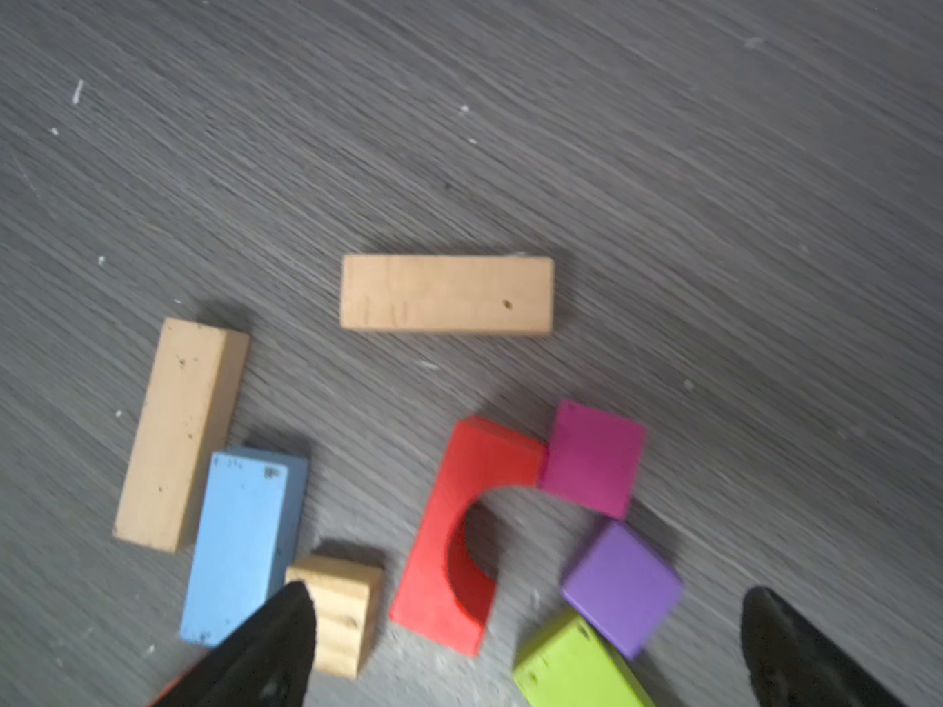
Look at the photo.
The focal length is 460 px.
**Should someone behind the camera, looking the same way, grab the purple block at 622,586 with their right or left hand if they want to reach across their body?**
Left

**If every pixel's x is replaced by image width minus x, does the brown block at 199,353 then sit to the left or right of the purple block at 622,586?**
Right

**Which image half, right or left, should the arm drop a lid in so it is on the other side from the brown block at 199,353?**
Right

